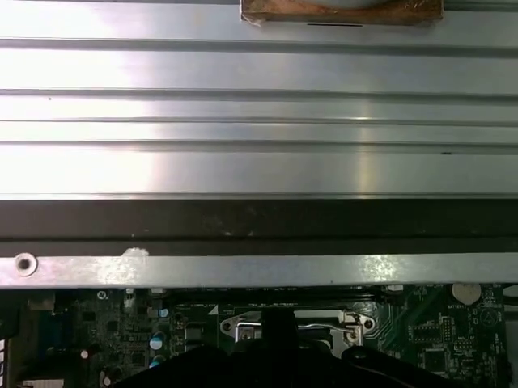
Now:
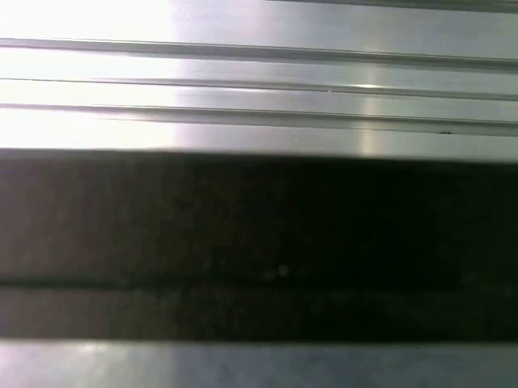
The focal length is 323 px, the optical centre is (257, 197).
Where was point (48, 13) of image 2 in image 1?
[132, 69]
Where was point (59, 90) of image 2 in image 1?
[141, 129]
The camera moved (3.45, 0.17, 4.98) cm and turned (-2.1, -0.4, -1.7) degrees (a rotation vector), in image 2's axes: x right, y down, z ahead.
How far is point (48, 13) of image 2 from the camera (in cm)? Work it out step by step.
Same point in image 1: (132, 69)
Lens distortion: small
Corrected for the turn = (132, 69) rotated by (2.1, 0.4, 1.7) degrees = (137, 52)
Disparity in x = 137 − 48 = 89 px
Pixels from centre = 137 − 257 = -120 px
Depth = (focal length × move right − pixels from centre × move ahead) / disparity = (323 × 3.45 − (-120) × 4.98) / 89 = (1114.35 − (-597.6)) / 89 = 1711.95 / 89 = 19.2 cm
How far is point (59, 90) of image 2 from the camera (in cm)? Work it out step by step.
Same point in image 1: (141, 129)
Lens distortion: small
Corrected for the turn = (141, 129) rotated by (2.1, 0.4, 1.7) degrees = (145, 113)
Disparity in x = 145 − 59 = 86 px
Pixels from centre = 145 − 257 = -112 px
Depth = (focal length × move right − pixels from centre × move ahead) / disparity = (323 × 3.45 − (-112) × 4.98) / 86 = (1114.35 − (-557.76)) / 86 = 1672.11 / 86 = 19.4 cm
